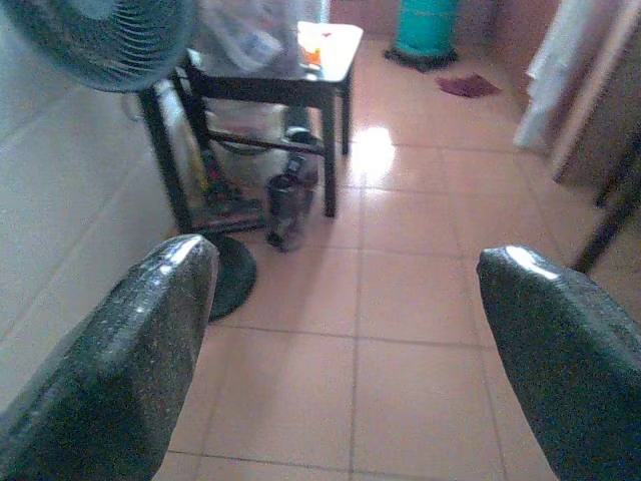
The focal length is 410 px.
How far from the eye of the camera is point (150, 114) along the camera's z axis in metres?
0.723

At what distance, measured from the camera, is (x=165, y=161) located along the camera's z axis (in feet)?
2.550

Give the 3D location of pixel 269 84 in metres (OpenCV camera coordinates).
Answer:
(-0.114, -0.337, 0.905)

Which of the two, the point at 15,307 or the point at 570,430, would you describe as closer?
the point at 570,430

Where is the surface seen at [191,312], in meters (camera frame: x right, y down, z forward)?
(-0.026, 0.015, 0.081)

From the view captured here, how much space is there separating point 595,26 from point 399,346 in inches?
40.62

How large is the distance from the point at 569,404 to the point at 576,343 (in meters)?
0.011

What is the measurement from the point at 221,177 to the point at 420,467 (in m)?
0.821

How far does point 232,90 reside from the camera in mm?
931

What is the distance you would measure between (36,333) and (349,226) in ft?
2.444

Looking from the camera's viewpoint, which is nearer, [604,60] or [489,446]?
[489,446]

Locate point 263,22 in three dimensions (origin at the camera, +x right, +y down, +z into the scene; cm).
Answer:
(-11.6, -43.5, 82.6)

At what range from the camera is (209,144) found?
1.055 meters

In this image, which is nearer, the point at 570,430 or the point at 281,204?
the point at 570,430

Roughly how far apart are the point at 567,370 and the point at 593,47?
1.412 metres

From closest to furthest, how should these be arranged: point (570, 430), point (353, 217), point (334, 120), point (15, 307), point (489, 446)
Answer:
1. point (570, 430)
2. point (15, 307)
3. point (489, 446)
4. point (334, 120)
5. point (353, 217)

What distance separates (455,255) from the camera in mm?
1058

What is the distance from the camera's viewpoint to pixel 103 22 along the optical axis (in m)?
0.516

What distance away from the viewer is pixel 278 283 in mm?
1004

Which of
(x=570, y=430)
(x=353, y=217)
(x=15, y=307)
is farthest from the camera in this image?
(x=353, y=217)

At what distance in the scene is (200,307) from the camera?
86 millimetres

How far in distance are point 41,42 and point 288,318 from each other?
0.666 metres

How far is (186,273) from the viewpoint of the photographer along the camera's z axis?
0.270 feet
